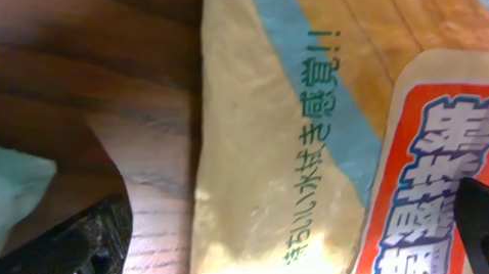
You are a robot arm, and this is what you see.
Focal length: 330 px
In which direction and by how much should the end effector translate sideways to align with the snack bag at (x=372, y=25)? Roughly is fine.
2 cm right.
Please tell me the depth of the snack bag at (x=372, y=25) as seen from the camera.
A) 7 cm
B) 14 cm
A
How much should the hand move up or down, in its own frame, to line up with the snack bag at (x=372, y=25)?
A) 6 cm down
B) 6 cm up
B
